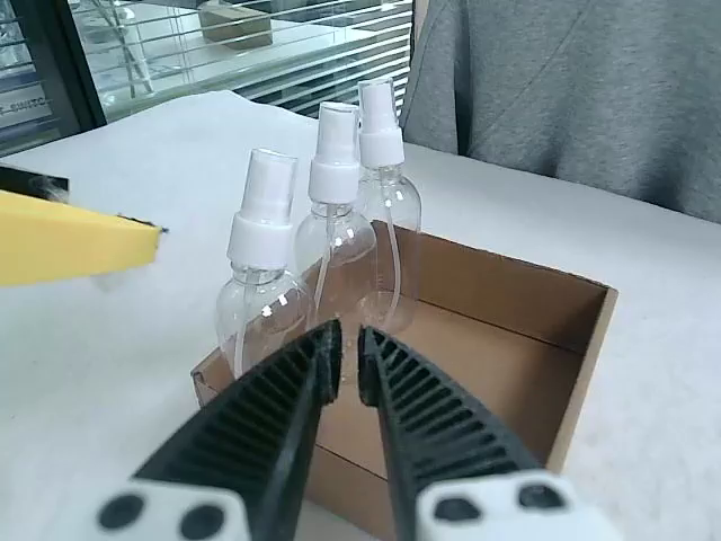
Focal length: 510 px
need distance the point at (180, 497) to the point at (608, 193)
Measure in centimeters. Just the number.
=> 54
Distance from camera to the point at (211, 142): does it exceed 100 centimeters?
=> No.
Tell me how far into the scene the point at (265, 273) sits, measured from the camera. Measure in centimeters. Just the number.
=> 21
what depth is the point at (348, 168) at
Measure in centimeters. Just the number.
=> 24
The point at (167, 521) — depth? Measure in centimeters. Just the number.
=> 7
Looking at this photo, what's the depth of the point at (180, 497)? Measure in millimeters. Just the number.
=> 74
